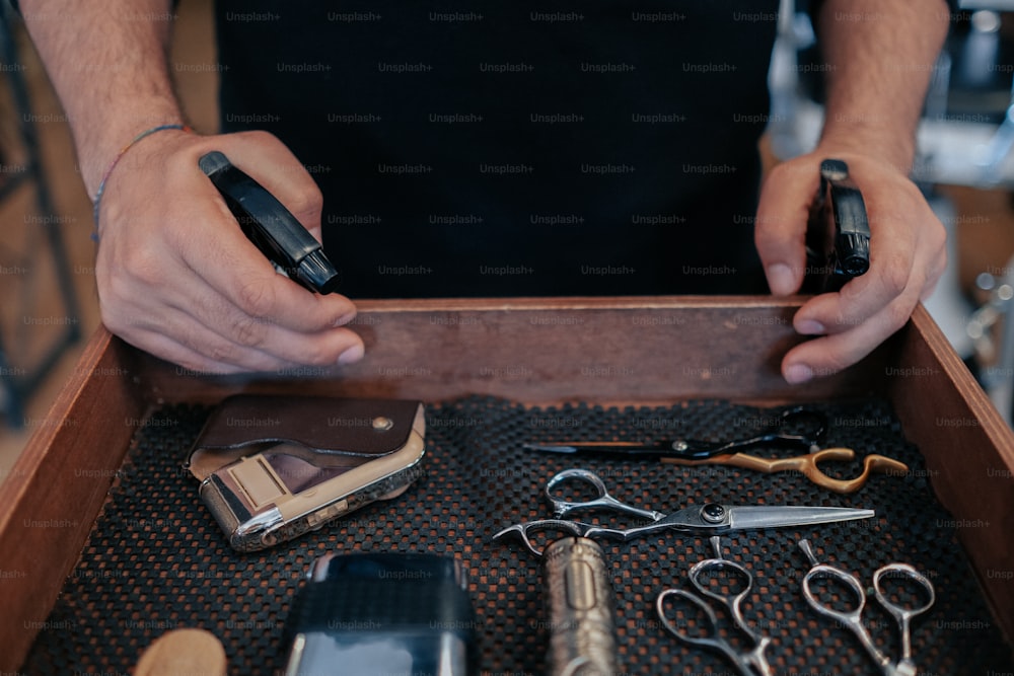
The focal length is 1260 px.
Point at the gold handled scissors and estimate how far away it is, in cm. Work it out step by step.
Location: (731, 455)
Edges: (524, 446), (908, 467)
Apparent size = √((908 - 524)² + (467 - 446)²) = 385 px
Physical size ≈ 17.1 cm
Depth = focal length · physical size / apparent size = 1260 · 17.1 / 385 = 56.0 cm
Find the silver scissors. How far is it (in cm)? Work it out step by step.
Location: (663, 521)
Edges: (493, 536), (873, 515)
Apparent size = √((873 - 493)² + (536 - 515)²) = 381 px
Physical size ≈ 15.9 cm
Depth = focal length · physical size / apparent size = 1260 · 15.9 / 381 = 52.6 cm
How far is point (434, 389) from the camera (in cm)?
60.4
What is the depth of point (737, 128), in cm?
71.0
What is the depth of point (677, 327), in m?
0.591
